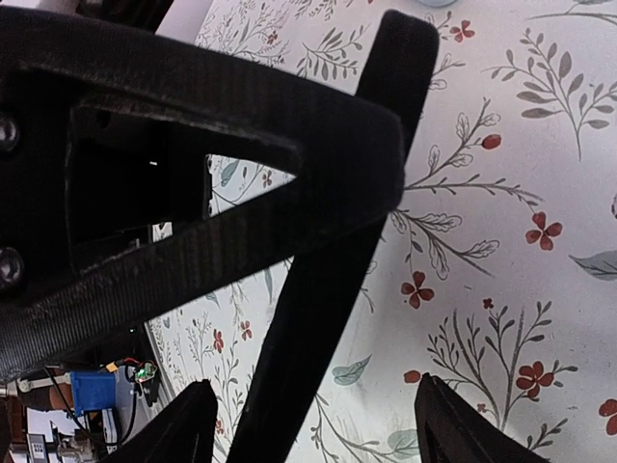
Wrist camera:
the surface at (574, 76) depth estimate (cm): 8.1
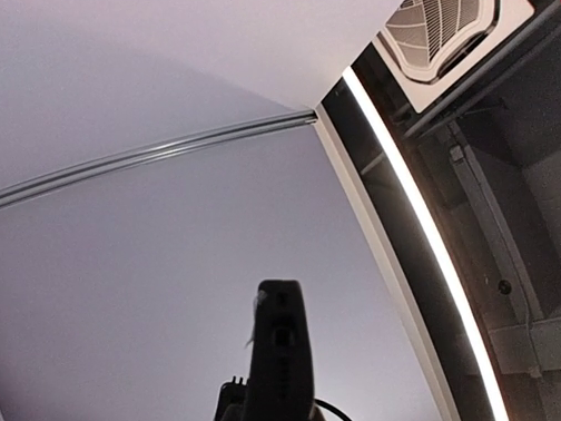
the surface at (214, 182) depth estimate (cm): 87.8
